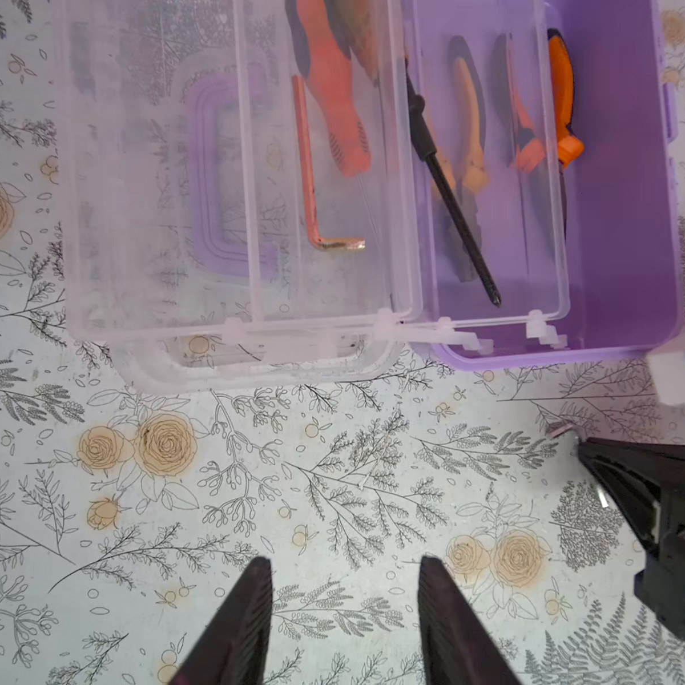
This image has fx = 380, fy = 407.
[request] Suppose a lens blur is added that grows stronger with distance from the camera. Which of the purple handle @ x=224, y=255 or the orange-handled screwdriver @ x=319, y=32 would be less blurred?
[reply] The orange-handled screwdriver.
[request] Suppose a check flags an error unless the purple handle @ x=224, y=255 sits right of the gripper from the camera's view. Would the check pass?
[reply] No.
[request] If the purple handle @ x=224, y=255 must end up exactly halfway across the photo, which way does it travel, right or left?
[reply] Right.
